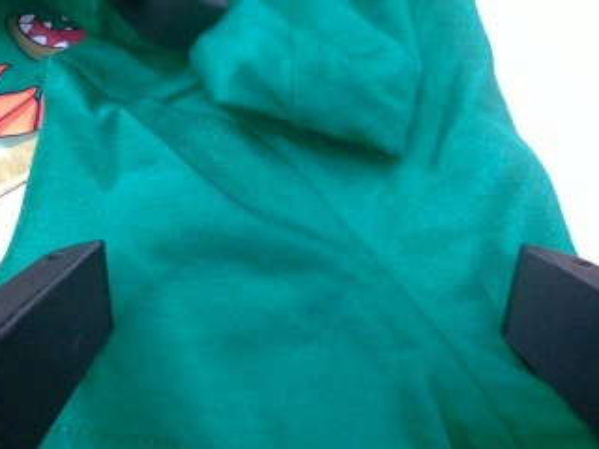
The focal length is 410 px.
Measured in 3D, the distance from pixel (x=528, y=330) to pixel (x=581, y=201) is 63 mm.
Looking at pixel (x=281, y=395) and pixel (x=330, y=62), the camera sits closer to pixel (x=281, y=395).
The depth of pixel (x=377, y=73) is 103 mm.
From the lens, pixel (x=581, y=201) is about 120 mm away.
